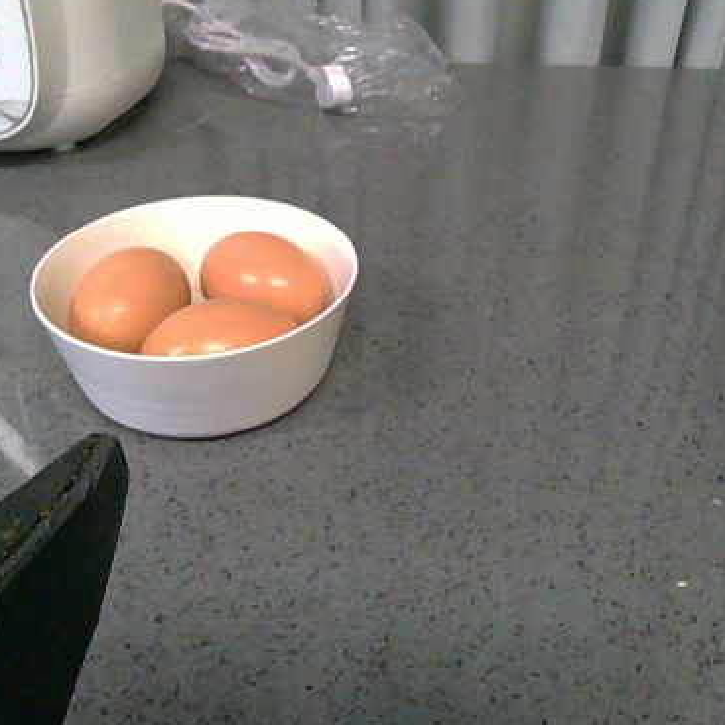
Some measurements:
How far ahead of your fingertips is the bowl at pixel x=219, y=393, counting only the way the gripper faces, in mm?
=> Counting only the direction the gripper points, the bowl at pixel x=219, y=393 is ahead of the jaw tips by 129 millimeters.
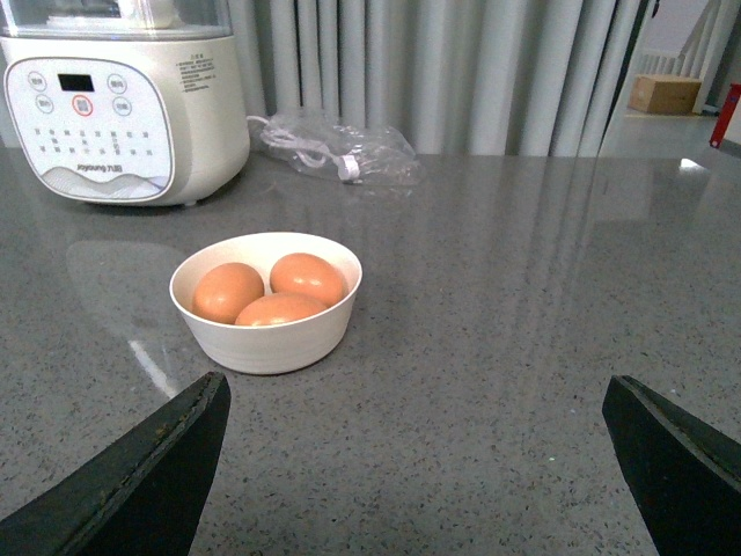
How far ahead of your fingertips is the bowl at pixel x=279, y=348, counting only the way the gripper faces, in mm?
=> Counting only the direction the gripper points, the bowl at pixel x=279, y=348 is ahead of the jaw tips by 129 millimeters.
